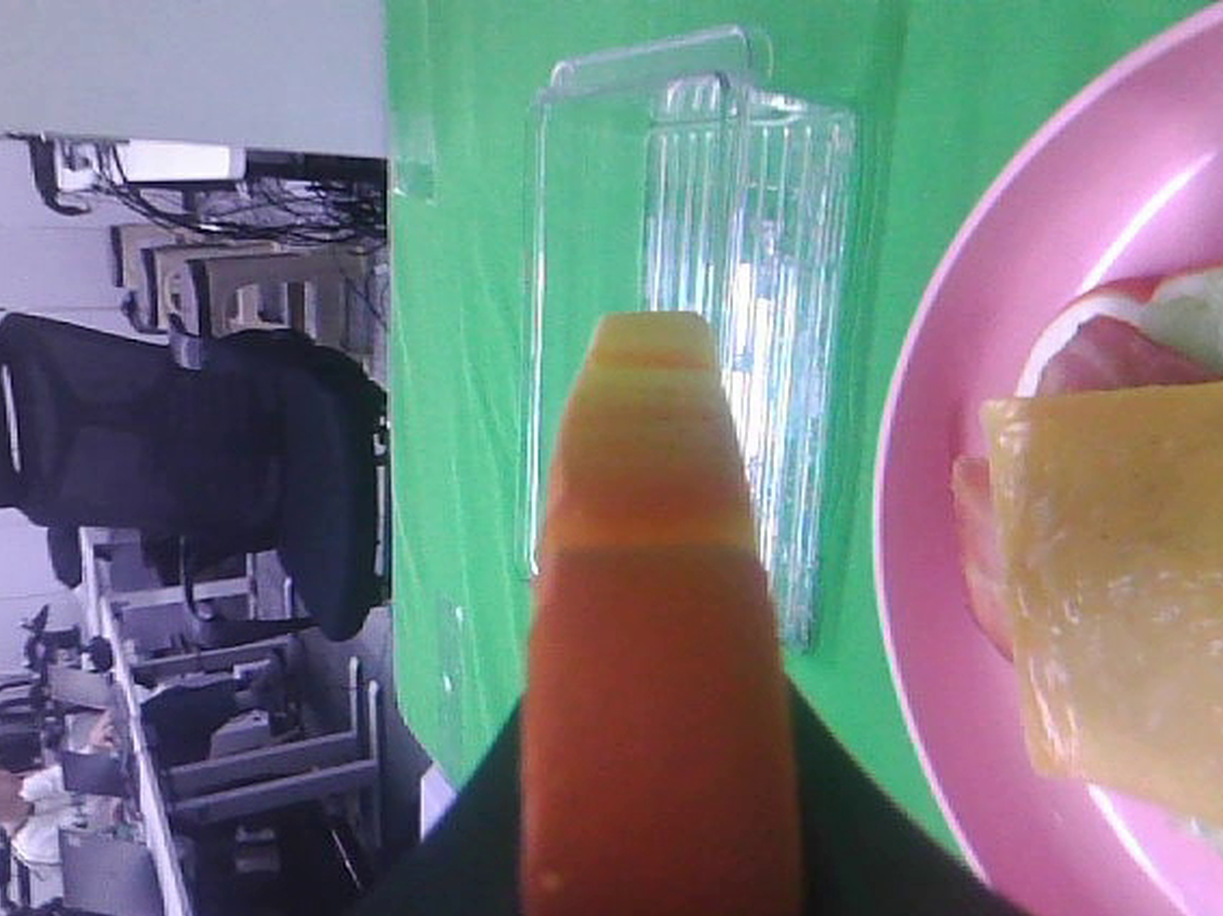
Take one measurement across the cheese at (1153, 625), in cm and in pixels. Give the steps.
Real size ≈ 7.8 cm
Edge pixels: (1153, 387), (1153, 800)
Size in the image = 800 - 387 = 413 px
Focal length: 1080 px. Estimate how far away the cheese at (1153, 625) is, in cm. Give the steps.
Depth = focal length * real size / size in the image = 1080 * 7.8 / 413 = 20.4 cm
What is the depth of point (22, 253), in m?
2.86
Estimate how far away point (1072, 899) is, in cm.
24.2
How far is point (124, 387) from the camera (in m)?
1.65
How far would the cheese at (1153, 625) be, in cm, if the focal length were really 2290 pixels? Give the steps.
Depth = focal length * real size / size in the image = 2290 * 7.8 / 413 = 43.2 cm
